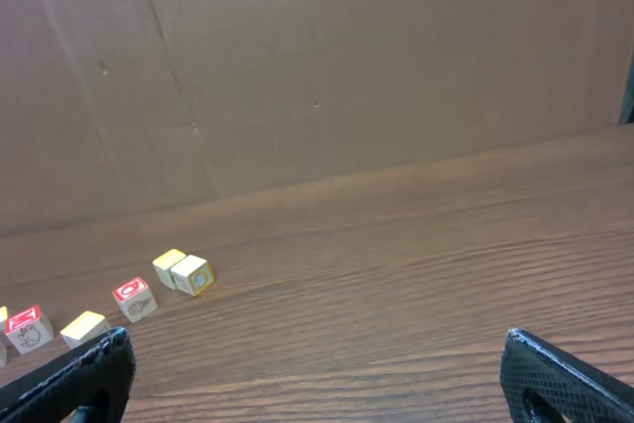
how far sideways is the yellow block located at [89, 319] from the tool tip left: 8.6 inches
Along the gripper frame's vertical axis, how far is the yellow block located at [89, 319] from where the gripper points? down: 6.9 inches
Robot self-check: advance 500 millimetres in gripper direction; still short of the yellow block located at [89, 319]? nope
